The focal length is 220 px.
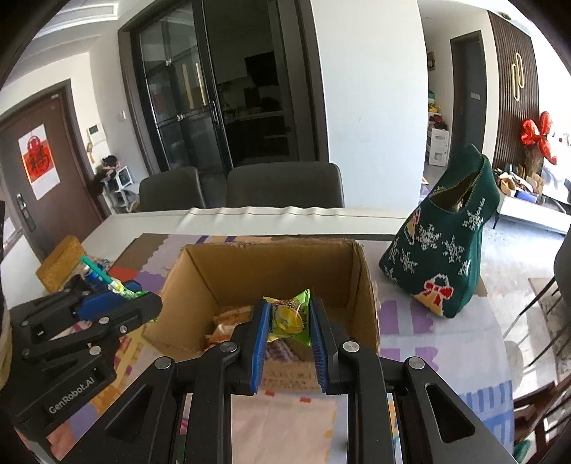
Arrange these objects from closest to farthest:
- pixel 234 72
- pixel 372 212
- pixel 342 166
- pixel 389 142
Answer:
pixel 372 212 → pixel 389 142 → pixel 342 166 → pixel 234 72

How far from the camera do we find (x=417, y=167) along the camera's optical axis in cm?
110.5

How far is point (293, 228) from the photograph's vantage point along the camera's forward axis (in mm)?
548

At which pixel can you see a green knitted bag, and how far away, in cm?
(450, 250), 24.3 cm

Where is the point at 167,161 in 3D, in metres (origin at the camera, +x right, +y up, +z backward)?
(-1.052, 0.734, -1.605)

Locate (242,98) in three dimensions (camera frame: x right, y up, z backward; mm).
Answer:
(-756, 2386, -2922)

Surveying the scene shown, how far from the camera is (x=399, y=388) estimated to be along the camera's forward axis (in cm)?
5.9

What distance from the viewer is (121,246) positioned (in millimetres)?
610

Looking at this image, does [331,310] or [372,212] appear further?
[372,212]

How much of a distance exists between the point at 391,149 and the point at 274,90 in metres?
2.602

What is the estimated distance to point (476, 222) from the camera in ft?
0.697

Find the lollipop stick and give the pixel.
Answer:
(96, 271)

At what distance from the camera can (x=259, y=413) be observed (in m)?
0.229

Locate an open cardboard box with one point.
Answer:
(364, 286)

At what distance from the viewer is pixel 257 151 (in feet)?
10.554

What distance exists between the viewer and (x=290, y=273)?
29.1cm

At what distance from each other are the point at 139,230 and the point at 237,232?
1.394 ft

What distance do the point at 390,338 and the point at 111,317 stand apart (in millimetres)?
339

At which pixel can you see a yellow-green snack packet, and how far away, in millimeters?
(290, 317), 106 millimeters

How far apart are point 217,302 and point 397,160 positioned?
122.9 centimetres

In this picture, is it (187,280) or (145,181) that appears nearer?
(187,280)
